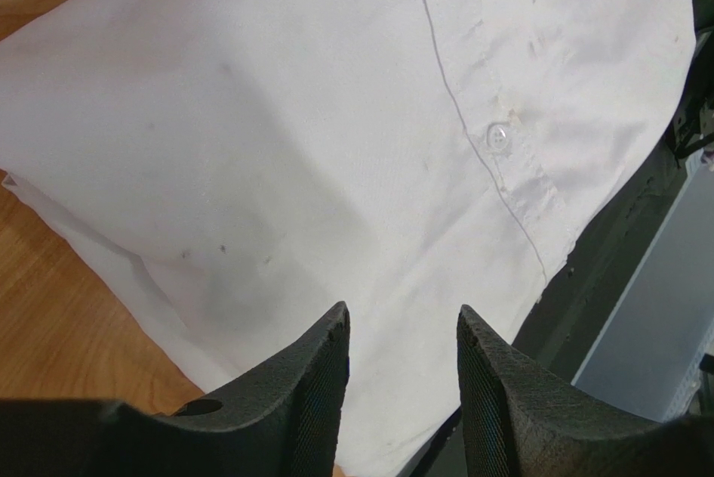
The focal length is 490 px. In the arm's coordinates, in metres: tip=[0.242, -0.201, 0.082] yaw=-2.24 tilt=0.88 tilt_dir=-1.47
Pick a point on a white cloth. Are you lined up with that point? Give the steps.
White cloth: pixel (292, 145)
Spot straight below the gripper: (335, 284)
Offset right in the picture ≈ -0.015 m
Offset up in the picture ≈ 0.049 m
Picture right, in the arm's axes = (cos(yaw), sin(yaw)) = (cos(-2.24), sin(-2.24)) = (-0.620, -0.784)
Picture up, in the arm's axes = (-sin(yaw), cos(yaw)) = (0.784, -0.620)
Move = offset right × picture right + offset up × picture up = -0.015 × (-0.620, -0.784) + 0.049 × (0.784, -0.620) = (0.048, -0.019) m
New position = tip + move = (0.242, -0.201) + (0.048, -0.019) = (0.290, -0.220) m
Distance to move = √(0.048² + (-0.019)²) = 0.052 m
Lined up (within 0.02 m)? 0.052 ≥ 0.02, so no
